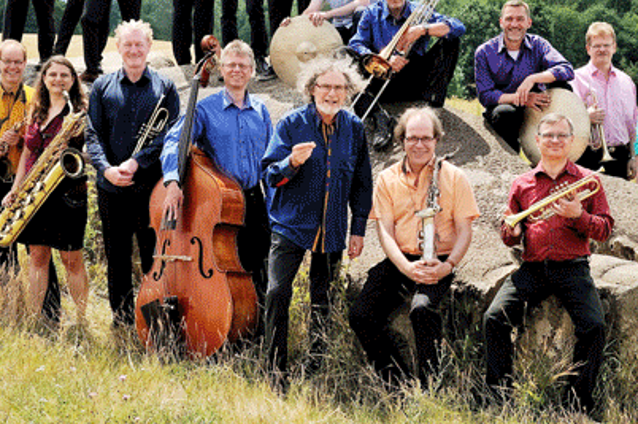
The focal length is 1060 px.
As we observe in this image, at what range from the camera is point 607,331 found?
18.9 feet

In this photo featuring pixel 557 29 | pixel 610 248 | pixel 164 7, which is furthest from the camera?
pixel 557 29

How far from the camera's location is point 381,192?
6.02m

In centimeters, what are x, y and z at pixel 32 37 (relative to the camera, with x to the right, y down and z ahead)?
(-1157, -708, 4328)

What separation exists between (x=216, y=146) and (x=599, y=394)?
8.50 ft

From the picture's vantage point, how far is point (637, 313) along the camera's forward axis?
5.85m

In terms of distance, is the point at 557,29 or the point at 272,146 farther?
the point at 557,29

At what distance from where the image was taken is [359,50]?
7.87m

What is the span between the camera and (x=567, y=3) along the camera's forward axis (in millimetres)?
59654

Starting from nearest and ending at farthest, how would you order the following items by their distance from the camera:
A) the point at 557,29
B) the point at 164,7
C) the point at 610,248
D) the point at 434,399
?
1. the point at 434,399
2. the point at 610,248
3. the point at 164,7
4. the point at 557,29

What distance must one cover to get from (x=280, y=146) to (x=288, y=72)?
3.62 m

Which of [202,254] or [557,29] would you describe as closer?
[202,254]

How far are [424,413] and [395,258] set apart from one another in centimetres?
85

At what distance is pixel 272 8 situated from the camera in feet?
31.6

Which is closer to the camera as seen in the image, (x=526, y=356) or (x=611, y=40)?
(x=526, y=356)

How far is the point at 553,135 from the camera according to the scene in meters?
5.63

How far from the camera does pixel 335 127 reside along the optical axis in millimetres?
6018

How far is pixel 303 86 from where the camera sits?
6102mm

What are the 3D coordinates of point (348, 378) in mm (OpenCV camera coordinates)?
(175, 967, 6266)

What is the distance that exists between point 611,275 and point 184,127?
259cm

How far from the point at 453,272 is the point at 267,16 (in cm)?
494

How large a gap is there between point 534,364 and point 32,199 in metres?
3.15

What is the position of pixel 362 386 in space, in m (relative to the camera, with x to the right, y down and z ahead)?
(0.25, 1.00, 6.15)
